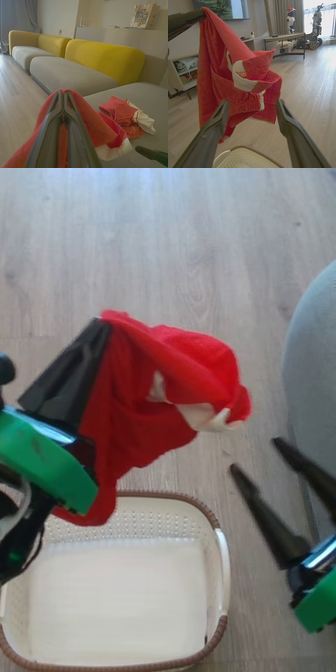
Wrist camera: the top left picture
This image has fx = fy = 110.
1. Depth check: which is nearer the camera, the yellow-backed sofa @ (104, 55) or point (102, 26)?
The yellow-backed sofa @ (104, 55).
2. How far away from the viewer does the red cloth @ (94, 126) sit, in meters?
0.124 m.
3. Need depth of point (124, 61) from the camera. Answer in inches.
47.3 in.
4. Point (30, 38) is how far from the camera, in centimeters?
253.8 cm.
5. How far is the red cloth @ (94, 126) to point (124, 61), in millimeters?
1177 mm.
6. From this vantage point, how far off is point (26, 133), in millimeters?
768 mm.
